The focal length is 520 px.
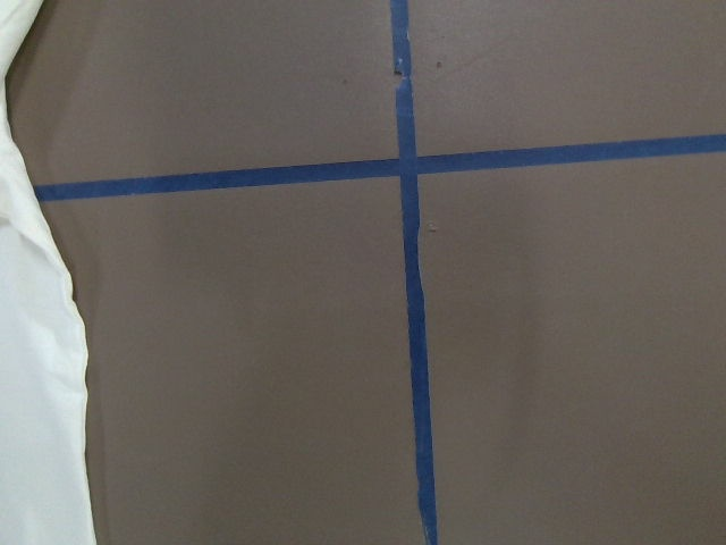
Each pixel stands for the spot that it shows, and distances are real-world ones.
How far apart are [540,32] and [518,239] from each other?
119mm

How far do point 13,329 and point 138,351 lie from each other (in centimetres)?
7.5

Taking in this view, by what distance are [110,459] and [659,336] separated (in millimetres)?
322

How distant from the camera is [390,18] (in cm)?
30.4

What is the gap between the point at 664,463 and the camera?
0.291 m

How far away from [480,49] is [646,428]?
0.234m

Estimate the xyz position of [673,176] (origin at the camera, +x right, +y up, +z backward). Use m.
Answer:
(0.174, 0.053, -0.295)

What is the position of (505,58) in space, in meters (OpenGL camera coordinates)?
(0.081, 0.122, -0.300)

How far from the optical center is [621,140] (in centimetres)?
29.6

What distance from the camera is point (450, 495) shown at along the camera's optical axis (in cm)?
29.6

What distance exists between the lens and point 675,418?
0.292 metres

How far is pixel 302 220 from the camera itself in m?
0.304

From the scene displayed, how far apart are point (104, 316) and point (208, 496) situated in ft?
0.397

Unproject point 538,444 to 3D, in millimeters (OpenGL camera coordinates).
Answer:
(98, -97, -294)

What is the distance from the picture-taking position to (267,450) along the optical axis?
0.302 meters

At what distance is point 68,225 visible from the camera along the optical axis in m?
0.311

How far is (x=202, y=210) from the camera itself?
1.006ft

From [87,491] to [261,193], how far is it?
0.201m
